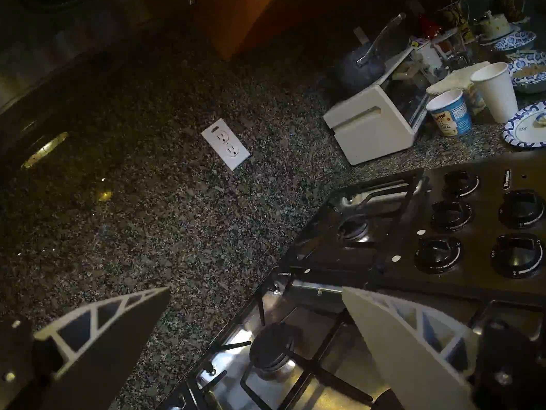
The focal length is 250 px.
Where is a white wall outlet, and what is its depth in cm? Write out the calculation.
Location: (225, 143)
Endpoints: (210, 125), (241, 163)
Apparent size = sqrt((241 - 210)**2 + (163 - 125)**2) = 49 px
Actual size ~ 11.4 cm
Distance = focal length * actual size / apparent size = 250 * 11.4 / 49 = 58.2 cm
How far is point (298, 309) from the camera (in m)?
0.41
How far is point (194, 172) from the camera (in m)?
0.55
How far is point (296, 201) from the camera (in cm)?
68.3
